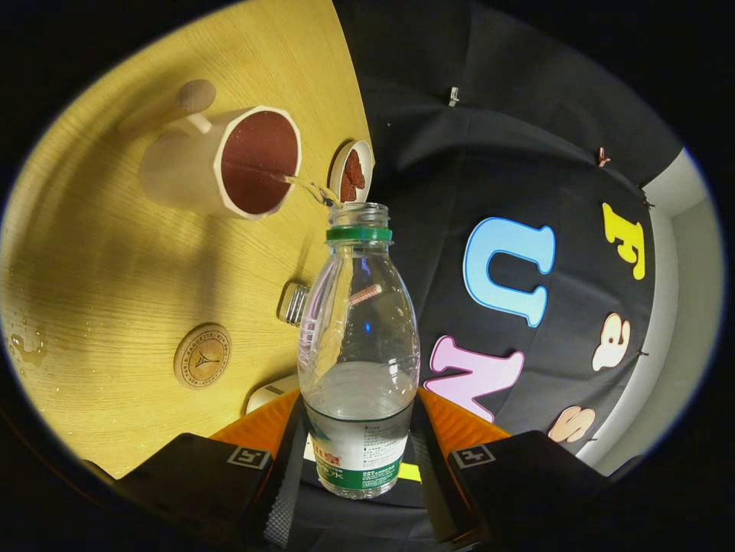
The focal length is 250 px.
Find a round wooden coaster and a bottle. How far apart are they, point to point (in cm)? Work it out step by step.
Round wooden coaster: pixel (204, 347), depth ~ 25.5 cm
Bottle: pixel (360, 342), depth ~ 10.0 cm
Offset across the image ~ 20.3 cm
Depth offset = 25.5 - 10.0 = 15.5 cm
Total distance = sqrt(offset across the image**2 + depth offset**2) = sqrt(20.3**2 + 15.5**2) = 25.5 cm
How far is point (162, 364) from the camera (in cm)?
18.9
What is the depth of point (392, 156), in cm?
76.5
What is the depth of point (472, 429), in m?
0.09
